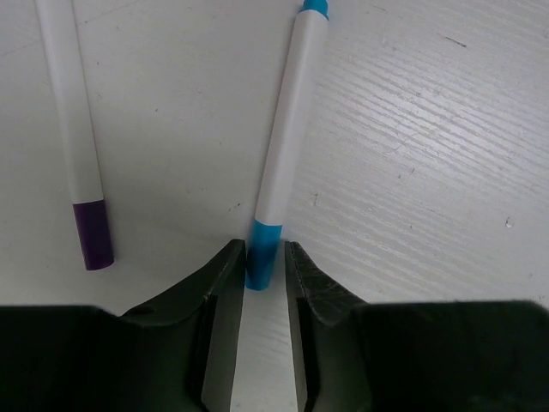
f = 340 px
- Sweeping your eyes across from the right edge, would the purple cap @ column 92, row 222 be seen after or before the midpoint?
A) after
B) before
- A)
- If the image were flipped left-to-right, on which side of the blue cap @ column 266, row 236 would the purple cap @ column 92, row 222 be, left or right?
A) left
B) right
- B)
